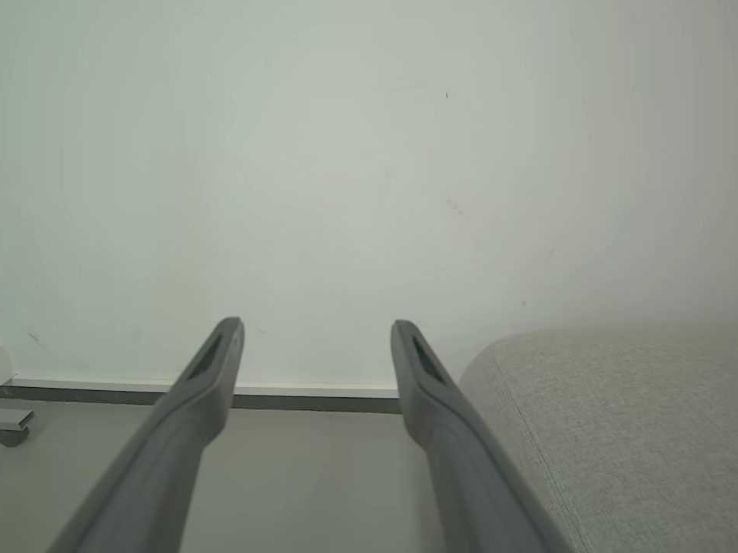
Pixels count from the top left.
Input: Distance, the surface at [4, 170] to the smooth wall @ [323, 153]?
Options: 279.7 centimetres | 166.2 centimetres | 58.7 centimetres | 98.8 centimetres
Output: 58.7 centimetres
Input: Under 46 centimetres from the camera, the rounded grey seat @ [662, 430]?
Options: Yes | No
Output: Yes
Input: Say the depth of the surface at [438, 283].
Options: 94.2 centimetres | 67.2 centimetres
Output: 67.2 centimetres
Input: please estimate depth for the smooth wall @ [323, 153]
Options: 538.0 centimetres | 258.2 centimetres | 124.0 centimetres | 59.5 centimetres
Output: 59.5 centimetres
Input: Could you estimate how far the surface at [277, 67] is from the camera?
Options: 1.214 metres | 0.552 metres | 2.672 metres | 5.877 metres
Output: 0.552 metres
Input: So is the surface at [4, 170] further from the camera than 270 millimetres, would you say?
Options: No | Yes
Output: Yes
